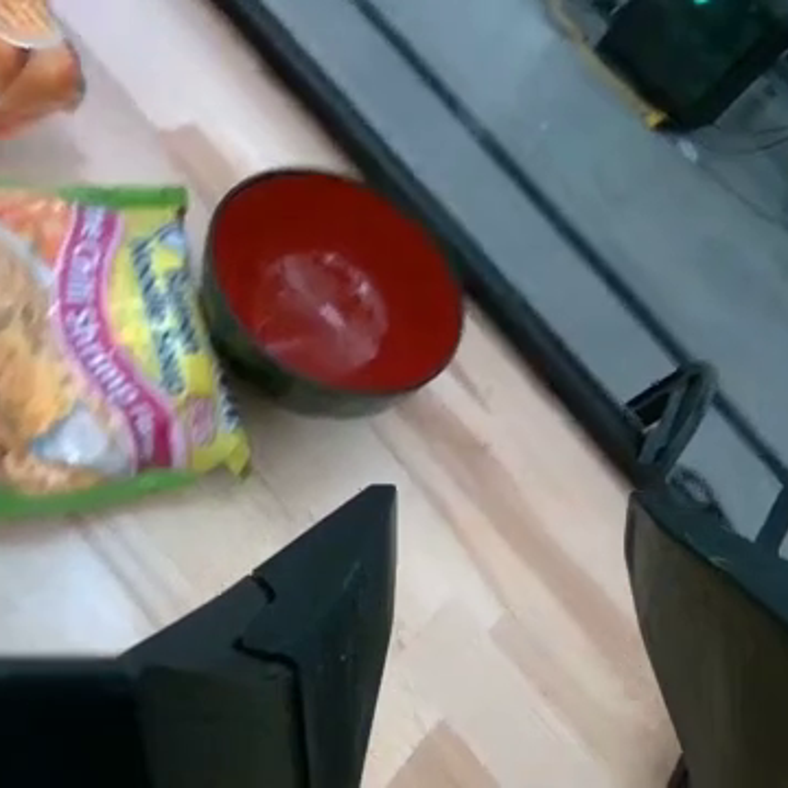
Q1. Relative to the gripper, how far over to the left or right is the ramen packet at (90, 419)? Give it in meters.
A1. 0.138 meters left.

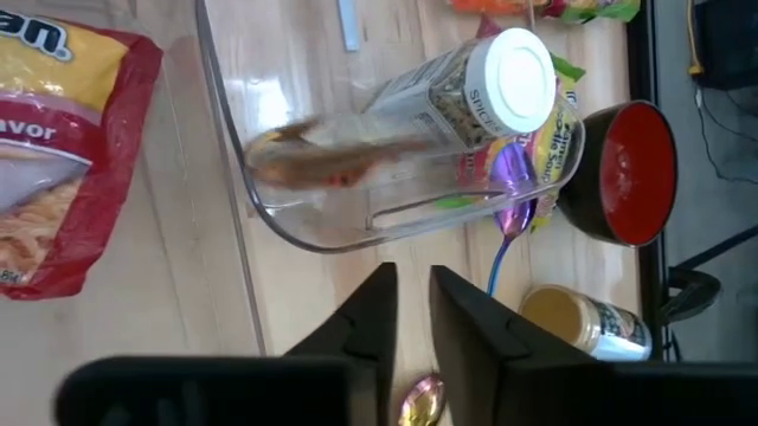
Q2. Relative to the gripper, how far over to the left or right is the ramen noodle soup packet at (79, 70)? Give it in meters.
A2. 0.128 meters left.

